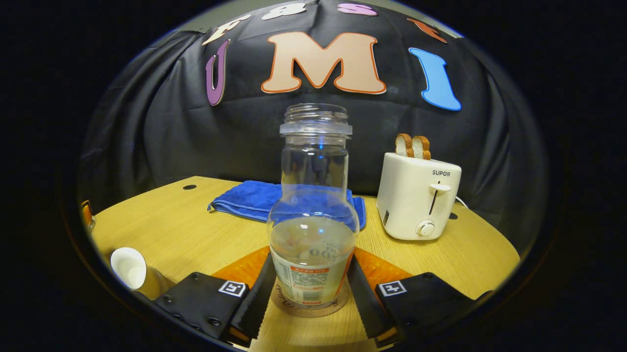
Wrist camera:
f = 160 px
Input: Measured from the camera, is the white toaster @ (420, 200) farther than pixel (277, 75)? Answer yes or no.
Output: no
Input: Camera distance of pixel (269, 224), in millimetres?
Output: about 96 mm
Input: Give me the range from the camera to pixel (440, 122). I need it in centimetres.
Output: about 34 cm
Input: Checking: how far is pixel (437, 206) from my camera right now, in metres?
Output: about 0.19 m
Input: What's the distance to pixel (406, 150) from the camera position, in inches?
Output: about 10 in
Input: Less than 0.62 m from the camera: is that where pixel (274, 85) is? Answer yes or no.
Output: yes
